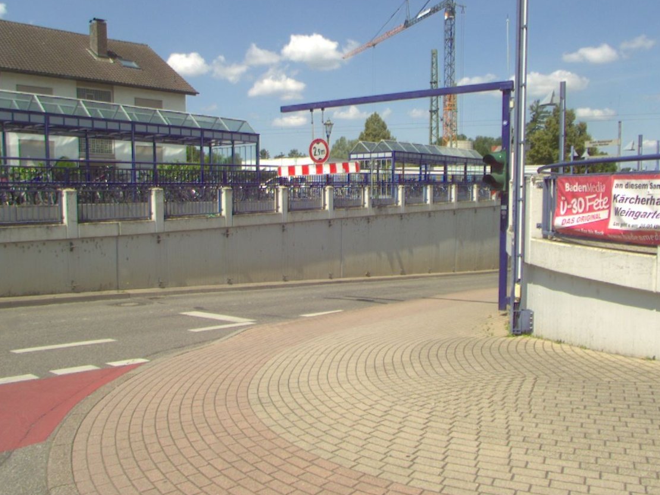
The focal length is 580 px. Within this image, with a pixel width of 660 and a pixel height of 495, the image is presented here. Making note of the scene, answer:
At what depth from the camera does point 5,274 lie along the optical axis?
511 inches

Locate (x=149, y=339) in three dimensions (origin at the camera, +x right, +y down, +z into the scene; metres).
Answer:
(-2.84, 1.39, 9.07)

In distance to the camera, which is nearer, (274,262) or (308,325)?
(308,325)

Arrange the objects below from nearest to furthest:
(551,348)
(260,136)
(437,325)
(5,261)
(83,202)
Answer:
(551,348)
(437,325)
(5,261)
(83,202)
(260,136)

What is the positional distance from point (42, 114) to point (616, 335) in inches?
599

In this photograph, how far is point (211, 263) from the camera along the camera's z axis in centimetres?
1776

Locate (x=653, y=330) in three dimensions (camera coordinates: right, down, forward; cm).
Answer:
(325, 80, 605)

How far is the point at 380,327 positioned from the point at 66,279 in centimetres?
846

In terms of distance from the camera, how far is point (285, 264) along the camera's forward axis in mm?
20373

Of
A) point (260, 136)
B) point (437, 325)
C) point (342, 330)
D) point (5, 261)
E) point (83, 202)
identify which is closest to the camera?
point (342, 330)

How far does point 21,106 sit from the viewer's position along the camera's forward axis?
15546 millimetres

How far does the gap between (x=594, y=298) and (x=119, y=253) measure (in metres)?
12.1

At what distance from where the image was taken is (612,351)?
6.54 metres

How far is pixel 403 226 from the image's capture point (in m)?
26.3

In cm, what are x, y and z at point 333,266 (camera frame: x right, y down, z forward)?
(10, 71, 2251)

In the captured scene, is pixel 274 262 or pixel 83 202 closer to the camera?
pixel 83 202

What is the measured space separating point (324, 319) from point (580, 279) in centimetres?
528

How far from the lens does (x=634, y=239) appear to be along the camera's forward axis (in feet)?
20.1

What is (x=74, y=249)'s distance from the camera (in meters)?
14.2

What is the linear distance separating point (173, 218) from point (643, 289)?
43.1 ft

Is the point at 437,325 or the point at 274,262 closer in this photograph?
the point at 437,325

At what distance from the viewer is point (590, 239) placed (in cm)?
691

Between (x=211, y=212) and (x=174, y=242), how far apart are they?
1690mm
